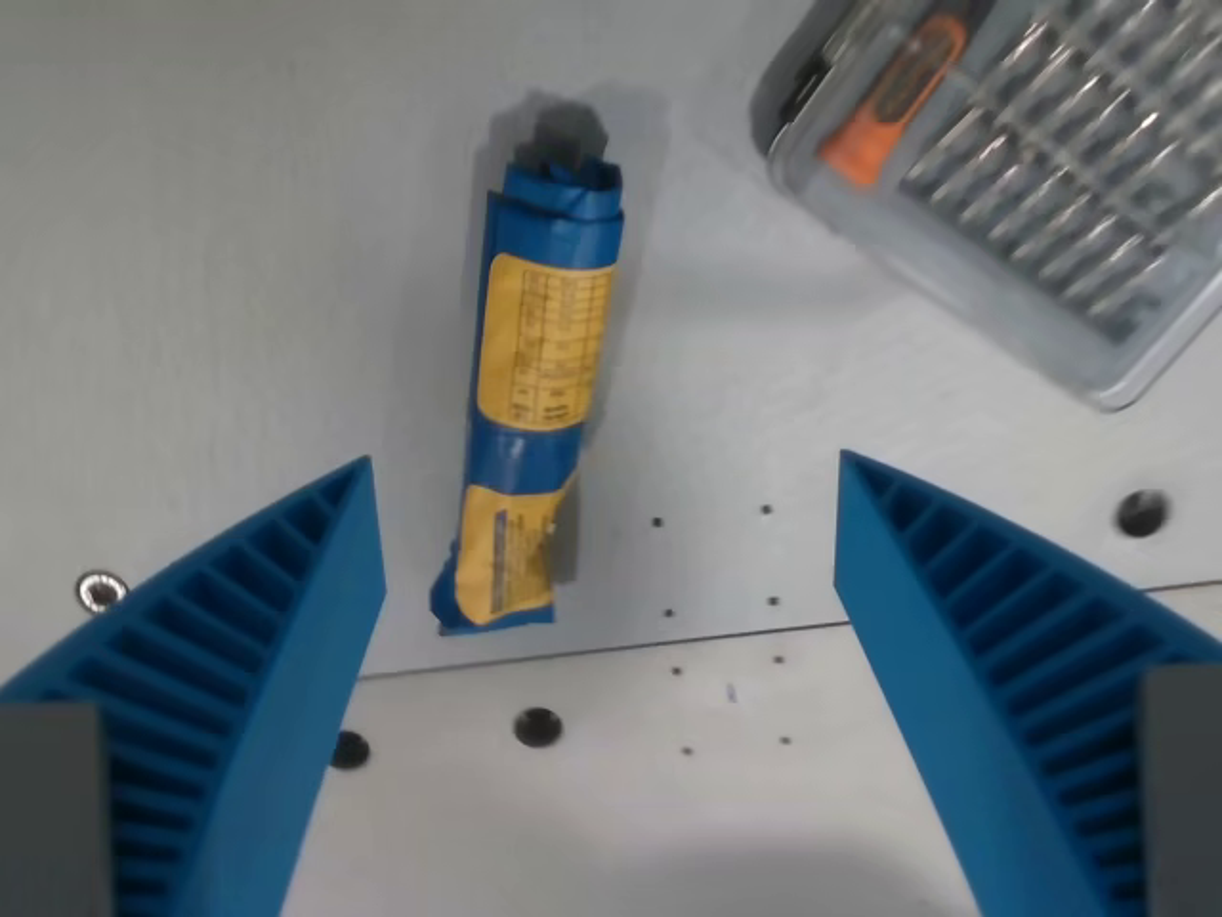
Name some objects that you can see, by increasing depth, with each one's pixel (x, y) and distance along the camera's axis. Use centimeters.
1. blue and yellow wrapper: [554, 234]; 30.3 cm
2. orange screwdriver: [863, 146]; 31.1 cm
3. clear plastic toolbox: [1051, 174]; 32.1 cm

